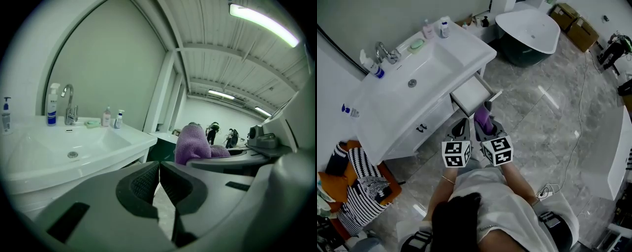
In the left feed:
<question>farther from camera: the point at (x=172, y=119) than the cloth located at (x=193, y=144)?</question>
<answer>yes</answer>
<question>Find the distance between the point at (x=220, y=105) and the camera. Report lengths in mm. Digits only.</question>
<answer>3301</answer>
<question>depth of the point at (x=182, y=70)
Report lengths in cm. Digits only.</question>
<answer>213.1</answer>
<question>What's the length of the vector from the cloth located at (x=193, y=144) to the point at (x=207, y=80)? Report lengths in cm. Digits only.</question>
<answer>351.9</answer>
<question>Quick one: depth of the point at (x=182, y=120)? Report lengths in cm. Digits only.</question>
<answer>407.9</answer>
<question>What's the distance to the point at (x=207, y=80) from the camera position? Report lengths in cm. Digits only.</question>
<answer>243.2</answer>
